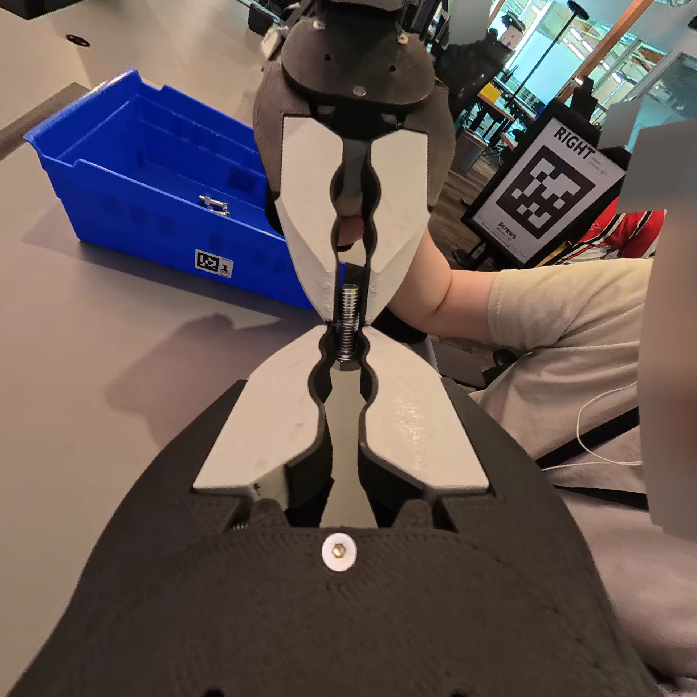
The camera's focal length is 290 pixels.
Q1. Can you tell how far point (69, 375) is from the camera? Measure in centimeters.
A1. roughly 24.5 cm

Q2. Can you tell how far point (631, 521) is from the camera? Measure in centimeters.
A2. roughly 28.1 cm

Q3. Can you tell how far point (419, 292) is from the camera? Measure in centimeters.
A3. roughly 40.0 cm

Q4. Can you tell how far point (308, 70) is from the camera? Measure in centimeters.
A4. roughly 13.1 cm

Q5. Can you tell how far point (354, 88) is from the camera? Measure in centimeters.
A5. roughly 13.2 cm

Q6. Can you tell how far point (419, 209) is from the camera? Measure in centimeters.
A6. roughly 12.5 cm

